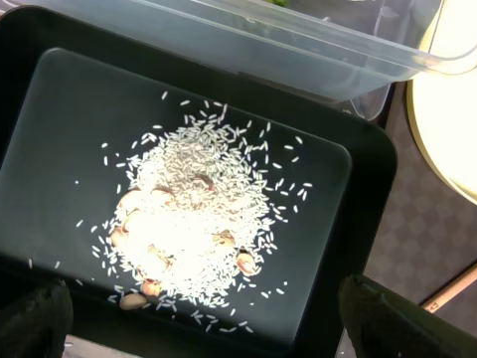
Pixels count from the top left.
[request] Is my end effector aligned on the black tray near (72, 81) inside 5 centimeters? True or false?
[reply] false
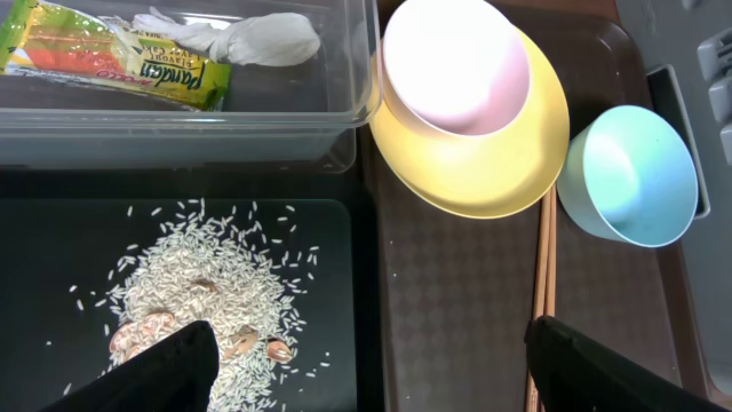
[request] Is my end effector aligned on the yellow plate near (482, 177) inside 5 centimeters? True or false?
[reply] false
